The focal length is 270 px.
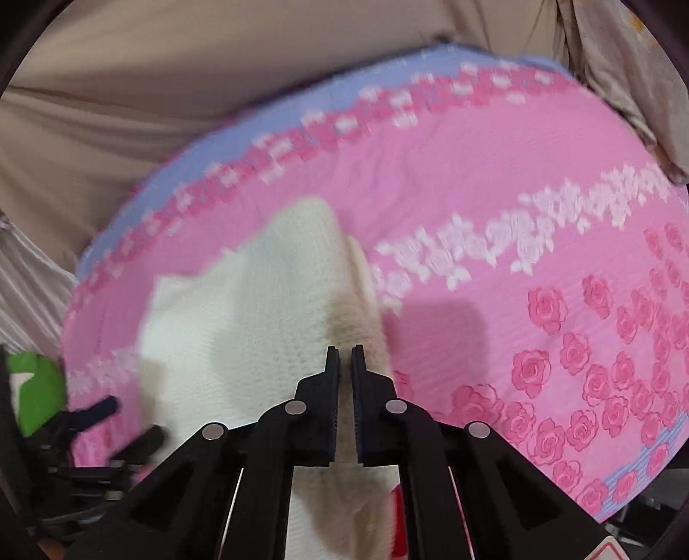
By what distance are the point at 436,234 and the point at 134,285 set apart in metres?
0.44

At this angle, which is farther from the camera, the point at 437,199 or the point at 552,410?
the point at 437,199

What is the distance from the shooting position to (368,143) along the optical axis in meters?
0.28

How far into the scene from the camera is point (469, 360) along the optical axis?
6.54 inches

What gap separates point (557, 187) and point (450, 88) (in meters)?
0.23

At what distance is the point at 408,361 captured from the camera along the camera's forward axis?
0.18m

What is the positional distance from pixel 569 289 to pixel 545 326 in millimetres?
43

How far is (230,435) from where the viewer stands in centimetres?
6.7

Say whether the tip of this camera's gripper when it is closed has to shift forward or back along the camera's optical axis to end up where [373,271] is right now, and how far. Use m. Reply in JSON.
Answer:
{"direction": "forward", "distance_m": 0.084}

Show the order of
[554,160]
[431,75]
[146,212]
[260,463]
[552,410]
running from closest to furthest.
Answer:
[260,463] → [552,410] → [554,160] → [431,75] → [146,212]

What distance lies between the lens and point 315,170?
0.942 ft

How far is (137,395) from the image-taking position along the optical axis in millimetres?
238

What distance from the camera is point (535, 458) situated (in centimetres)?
12.1

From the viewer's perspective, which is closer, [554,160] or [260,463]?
[260,463]

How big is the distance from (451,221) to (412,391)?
0.474ft

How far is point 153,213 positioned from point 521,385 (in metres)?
0.60

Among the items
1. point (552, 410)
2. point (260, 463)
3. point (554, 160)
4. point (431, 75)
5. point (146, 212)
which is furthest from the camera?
point (146, 212)

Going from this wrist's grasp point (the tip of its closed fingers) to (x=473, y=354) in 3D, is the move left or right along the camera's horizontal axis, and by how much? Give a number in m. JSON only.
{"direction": "right", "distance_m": 0.089}

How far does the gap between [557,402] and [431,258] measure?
0.504 feet

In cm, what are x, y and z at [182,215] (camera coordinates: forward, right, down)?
(34.9, -25.9, -12.3)

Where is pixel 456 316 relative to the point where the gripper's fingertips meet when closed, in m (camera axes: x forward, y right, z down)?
(0.051, 0.080, -0.019)

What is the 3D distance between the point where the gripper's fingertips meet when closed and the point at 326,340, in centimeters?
1.8

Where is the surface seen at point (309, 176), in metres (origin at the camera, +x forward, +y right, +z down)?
(0.285, -0.042, -0.136)

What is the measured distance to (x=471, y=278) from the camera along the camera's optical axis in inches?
7.38

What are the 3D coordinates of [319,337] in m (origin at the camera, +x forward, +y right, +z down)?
(0.139, -0.014, 0.024)

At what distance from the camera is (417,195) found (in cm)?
23.1

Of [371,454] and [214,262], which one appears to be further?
[214,262]
